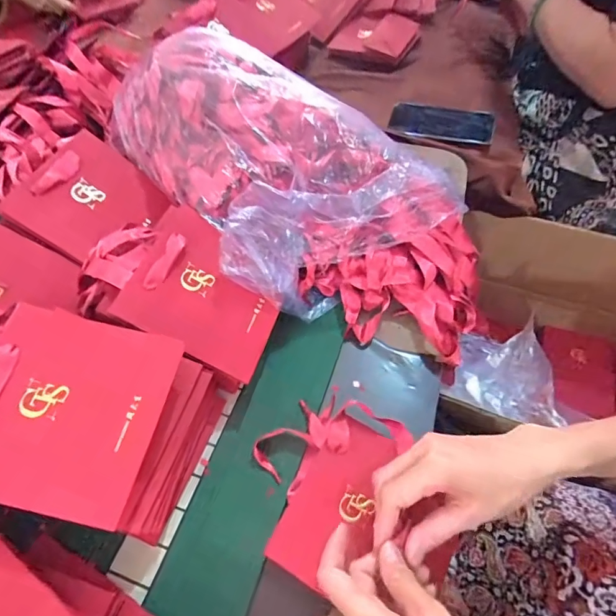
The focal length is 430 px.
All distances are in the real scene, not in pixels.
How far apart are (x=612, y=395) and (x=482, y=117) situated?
1.812ft

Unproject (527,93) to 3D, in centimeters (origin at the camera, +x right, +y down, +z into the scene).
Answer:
(41.5, -40.5, 80.6)

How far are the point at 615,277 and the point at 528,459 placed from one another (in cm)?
57.2

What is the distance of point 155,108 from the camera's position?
1.543 ft

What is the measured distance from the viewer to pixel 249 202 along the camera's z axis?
41.2cm

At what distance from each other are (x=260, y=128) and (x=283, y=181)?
0.188 ft

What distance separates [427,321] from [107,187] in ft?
1.291

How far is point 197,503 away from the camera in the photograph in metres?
0.388

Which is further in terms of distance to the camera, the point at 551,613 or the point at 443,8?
the point at 443,8

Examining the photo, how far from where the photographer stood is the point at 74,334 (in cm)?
33.8

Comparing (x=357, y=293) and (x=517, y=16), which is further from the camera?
(x=517, y=16)

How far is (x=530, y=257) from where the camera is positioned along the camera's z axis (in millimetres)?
750

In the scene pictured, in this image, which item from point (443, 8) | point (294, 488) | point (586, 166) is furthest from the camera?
point (443, 8)

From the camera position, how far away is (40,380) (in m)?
0.323

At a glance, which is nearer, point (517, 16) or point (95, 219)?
point (95, 219)

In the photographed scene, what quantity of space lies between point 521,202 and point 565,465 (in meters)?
0.476

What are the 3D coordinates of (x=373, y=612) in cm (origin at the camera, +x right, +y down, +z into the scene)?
(4.2, 19.5, 27.2)

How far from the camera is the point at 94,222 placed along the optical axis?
1.549 feet

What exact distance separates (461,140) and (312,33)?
40.5 cm

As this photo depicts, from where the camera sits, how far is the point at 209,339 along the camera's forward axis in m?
0.398

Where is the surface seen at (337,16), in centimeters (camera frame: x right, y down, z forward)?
(6.5, -63.4, 92.8)

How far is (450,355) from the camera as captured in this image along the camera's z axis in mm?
451

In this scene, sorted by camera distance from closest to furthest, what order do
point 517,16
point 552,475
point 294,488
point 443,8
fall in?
point 552,475 → point 294,488 → point 517,16 → point 443,8
